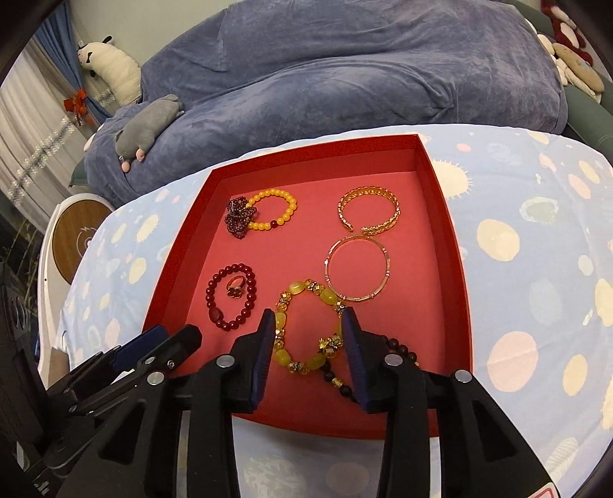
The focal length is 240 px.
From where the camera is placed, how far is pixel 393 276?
178 millimetres

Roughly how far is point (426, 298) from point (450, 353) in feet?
0.16

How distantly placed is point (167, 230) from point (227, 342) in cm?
22.4

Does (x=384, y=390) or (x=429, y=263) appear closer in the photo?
(x=384, y=390)

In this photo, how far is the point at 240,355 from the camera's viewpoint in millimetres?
85

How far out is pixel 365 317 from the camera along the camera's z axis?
0.550 feet

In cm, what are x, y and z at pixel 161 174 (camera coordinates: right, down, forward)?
(-60.6, -34.5, 80.6)

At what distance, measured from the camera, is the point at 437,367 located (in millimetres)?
132

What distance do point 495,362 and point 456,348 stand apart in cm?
4.9

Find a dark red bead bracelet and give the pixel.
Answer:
(210, 303)

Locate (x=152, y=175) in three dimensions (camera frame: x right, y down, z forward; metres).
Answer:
(-0.662, -0.354, 0.810)

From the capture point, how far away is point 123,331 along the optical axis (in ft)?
0.78

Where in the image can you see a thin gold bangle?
(385, 260)

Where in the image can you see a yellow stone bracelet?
(281, 325)

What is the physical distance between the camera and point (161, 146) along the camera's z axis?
778 millimetres

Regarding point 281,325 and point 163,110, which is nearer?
point 281,325

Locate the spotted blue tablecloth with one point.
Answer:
(537, 230)

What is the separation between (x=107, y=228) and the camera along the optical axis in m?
0.44

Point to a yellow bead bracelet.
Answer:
(287, 197)

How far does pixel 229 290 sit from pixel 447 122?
780 millimetres

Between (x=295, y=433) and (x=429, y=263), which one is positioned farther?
(x=429, y=263)

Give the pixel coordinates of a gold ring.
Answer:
(234,285)

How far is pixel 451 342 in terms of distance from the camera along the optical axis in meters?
0.12
